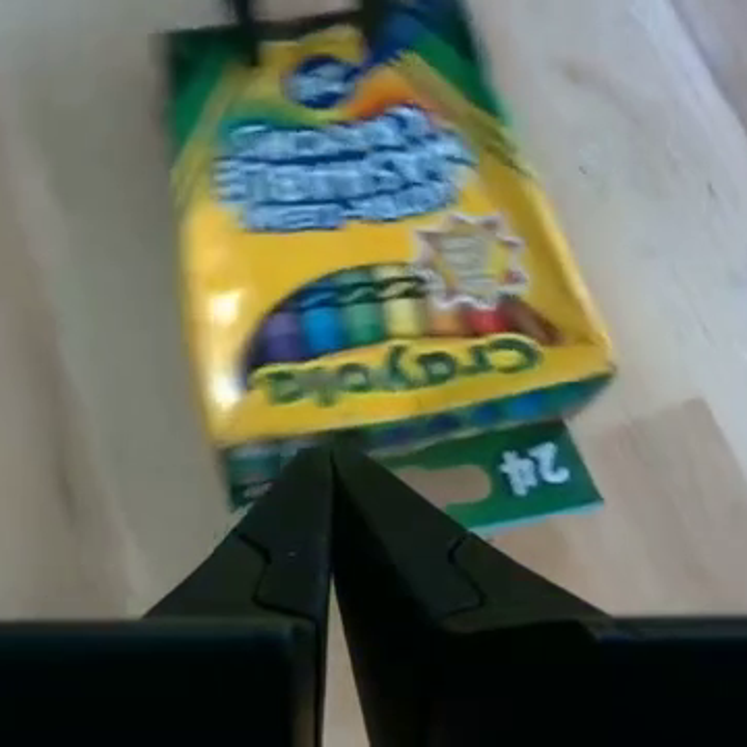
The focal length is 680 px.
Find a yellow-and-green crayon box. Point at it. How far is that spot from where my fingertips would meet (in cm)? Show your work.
Where the fingertips would meet: at (341, 484), depth: about 10.9 cm
Yellow-and-green crayon box: at (397, 330), depth: about 12.4 cm
Ahead = object depth - fingertip depth = 12.4 - 10.9 = 1.5 cm
Right of the fingertips: about 1.2 cm
Down from the fingertips: about -2.5 cm
Straight-line distance = sqrt(ahead^2 + right^2 + down^2) = sqrt(1.5^2 + 1.2^2 + (-2.5)^2) = 3.2 cm
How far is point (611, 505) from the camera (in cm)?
14.7
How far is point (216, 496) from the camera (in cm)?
14.7
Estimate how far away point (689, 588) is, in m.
0.143
